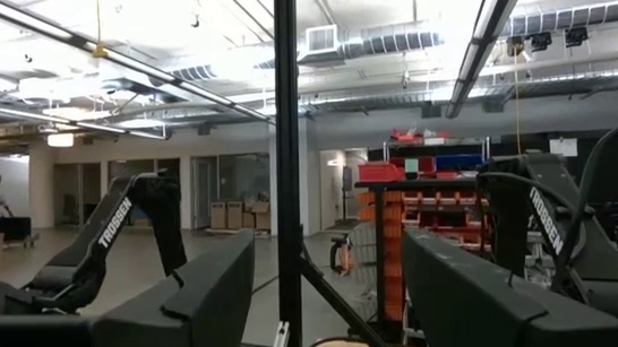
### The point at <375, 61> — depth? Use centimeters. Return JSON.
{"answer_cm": 434.1}

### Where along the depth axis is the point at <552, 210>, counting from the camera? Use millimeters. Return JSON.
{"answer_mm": 385}

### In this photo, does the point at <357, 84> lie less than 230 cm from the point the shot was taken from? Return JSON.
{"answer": false}

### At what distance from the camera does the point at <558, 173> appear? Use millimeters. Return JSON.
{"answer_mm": 418}

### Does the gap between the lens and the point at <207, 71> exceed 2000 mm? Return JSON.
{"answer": true}

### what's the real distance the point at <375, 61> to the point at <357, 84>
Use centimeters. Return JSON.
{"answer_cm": 60.1}

